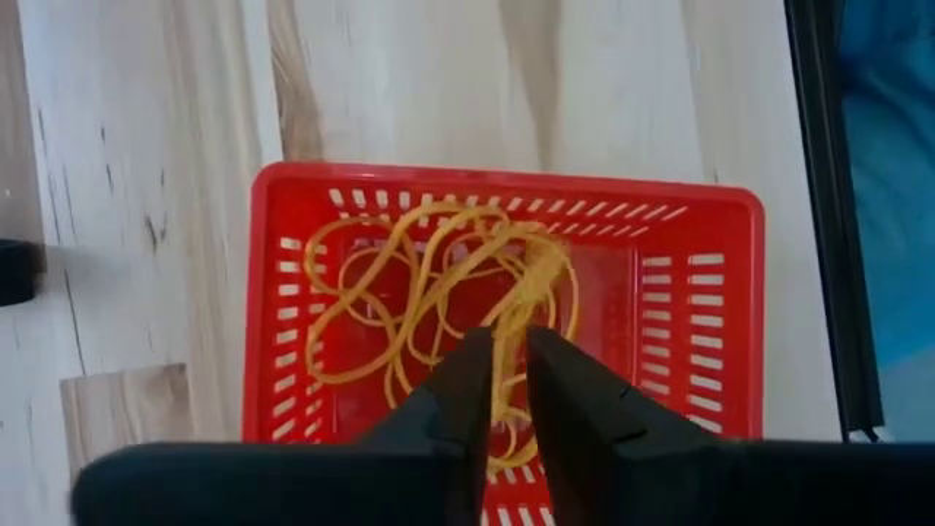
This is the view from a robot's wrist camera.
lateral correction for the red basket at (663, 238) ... Right.
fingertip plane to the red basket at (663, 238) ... 8 centimetres.
